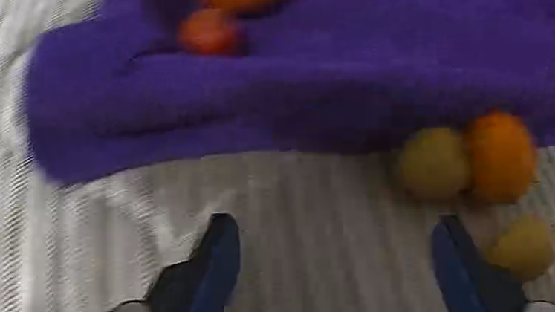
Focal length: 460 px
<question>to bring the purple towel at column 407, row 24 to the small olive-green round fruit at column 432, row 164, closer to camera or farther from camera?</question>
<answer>Closer</answer>
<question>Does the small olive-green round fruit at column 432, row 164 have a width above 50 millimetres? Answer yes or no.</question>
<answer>No</answer>
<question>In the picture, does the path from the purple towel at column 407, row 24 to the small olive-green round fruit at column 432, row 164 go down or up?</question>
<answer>Down</answer>
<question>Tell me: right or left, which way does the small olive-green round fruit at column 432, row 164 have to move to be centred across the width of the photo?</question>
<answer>Left</answer>
